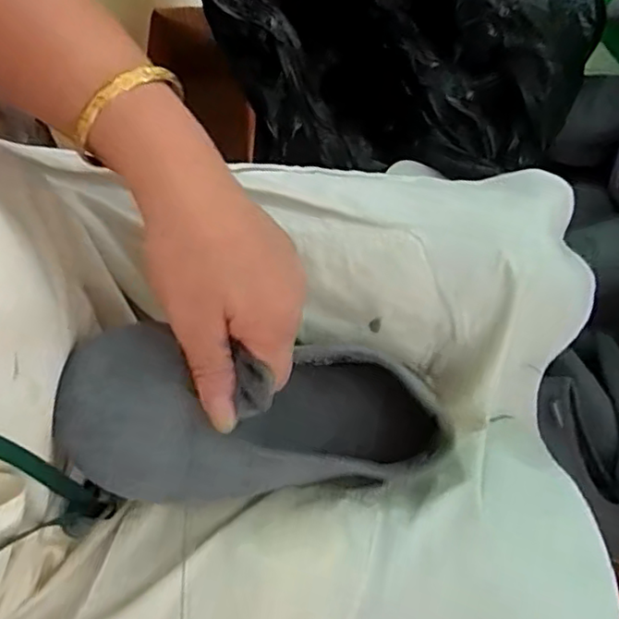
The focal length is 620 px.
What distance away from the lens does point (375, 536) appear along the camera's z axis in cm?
35.5

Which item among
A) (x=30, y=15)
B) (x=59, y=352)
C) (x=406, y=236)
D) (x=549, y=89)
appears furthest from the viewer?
(x=549, y=89)

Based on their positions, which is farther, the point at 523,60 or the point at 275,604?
the point at 523,60

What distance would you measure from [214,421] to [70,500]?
0.09 m

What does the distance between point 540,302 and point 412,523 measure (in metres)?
0.17

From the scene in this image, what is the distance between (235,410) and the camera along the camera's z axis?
0.31 m

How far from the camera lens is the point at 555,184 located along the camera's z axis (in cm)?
44.0

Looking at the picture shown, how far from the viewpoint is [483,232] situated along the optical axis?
14.95 inches

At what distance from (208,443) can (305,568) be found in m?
0.09

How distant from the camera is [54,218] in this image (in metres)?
0.35

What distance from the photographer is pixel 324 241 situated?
38.8 centimetres

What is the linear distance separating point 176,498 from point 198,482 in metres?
0.01

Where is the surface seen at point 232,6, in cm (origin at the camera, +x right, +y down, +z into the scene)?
(-6.5, -25.5, 52.7)

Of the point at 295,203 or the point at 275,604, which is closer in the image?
the point at 275,604

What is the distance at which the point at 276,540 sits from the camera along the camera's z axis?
0.35 m

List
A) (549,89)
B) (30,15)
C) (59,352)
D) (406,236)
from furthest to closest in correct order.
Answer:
(549,89) > (406,236) > (59,352) > (30,15)

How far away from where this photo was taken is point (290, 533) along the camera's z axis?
355 mm

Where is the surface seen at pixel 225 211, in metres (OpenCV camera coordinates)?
(-0.039, -0.046, 0.289)

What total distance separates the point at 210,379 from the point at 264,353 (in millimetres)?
30

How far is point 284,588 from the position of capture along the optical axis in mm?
343

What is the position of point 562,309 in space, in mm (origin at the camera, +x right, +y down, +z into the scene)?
(177, 0, 437)

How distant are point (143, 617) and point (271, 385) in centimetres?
15.5

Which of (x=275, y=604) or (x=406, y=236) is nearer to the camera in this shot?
(x=275, y=604)
